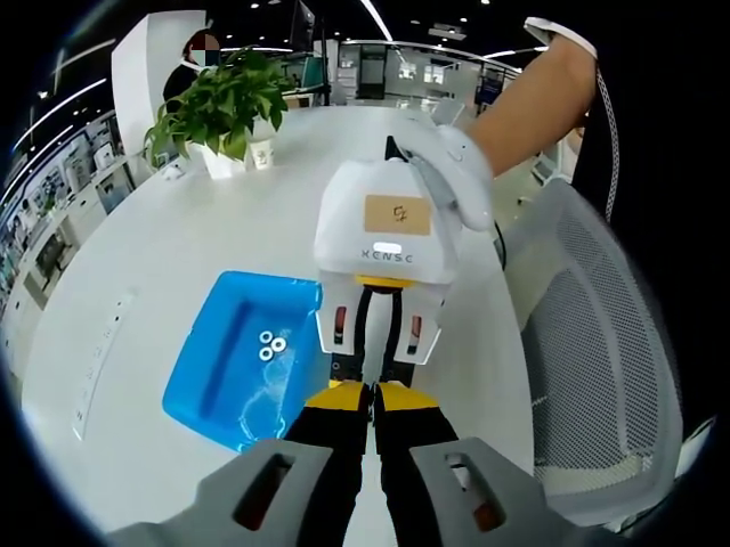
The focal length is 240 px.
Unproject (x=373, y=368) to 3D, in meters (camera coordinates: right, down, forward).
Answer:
(0.004, 0.092, 0.224)

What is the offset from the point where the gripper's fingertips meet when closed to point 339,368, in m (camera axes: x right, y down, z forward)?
(-0.025, 0.007, 0.043)

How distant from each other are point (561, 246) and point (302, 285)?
33.8cm

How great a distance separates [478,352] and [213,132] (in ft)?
1.978

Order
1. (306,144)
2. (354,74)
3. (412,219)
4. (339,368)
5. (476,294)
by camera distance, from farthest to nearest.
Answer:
1. (354,74)
2. (306,144)
3. (476,294)
4. (339,368)
5. (412,219)

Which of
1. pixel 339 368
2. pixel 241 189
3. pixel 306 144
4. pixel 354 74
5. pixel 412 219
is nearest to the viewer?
pixel 412 219

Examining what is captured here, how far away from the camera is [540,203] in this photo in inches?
11.36

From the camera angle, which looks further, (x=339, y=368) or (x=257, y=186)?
(x=257, y=186)

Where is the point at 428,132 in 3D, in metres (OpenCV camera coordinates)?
(0.026, -0.064, 0.092)

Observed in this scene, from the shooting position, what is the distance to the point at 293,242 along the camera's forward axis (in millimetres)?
346

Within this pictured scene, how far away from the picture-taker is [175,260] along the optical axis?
31.2 centimetres

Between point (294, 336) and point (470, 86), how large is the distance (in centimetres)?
598.8

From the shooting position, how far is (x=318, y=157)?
1.929 ft

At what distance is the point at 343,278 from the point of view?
15.3 cm

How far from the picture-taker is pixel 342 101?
2680 mm

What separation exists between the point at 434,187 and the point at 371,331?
185mm

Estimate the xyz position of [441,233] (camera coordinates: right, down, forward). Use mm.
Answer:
(29, -16, 91)

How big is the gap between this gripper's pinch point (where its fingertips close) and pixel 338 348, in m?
0.051

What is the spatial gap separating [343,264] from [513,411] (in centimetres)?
23.4

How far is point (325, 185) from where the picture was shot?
1.545 ft

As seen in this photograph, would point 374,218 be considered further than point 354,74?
No

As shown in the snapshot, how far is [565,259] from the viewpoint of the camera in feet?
0.819

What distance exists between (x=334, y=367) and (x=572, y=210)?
350 millimetres

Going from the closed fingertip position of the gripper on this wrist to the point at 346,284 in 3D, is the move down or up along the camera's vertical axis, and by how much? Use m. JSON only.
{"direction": "up", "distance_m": 0.052}

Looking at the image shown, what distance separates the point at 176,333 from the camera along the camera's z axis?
226mm

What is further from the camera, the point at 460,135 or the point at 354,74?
the point at 354,74

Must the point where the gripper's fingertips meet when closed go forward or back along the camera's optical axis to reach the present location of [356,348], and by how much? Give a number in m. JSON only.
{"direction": "forward", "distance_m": 0.043}
